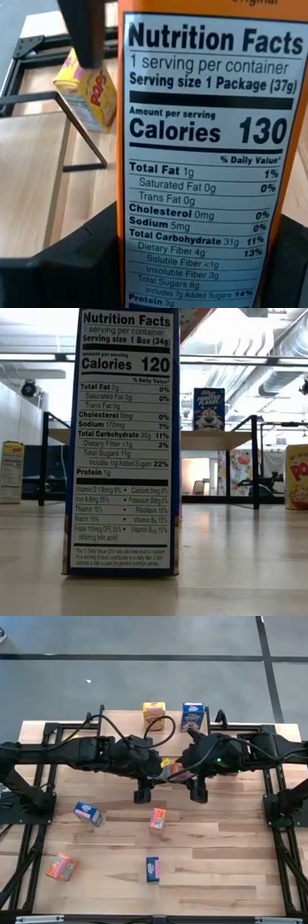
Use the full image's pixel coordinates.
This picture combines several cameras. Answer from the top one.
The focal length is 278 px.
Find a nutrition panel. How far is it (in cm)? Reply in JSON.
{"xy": [204, 171], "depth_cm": 6.2}
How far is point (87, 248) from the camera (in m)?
0.063
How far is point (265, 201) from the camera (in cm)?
6.5
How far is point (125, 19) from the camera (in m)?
0.054
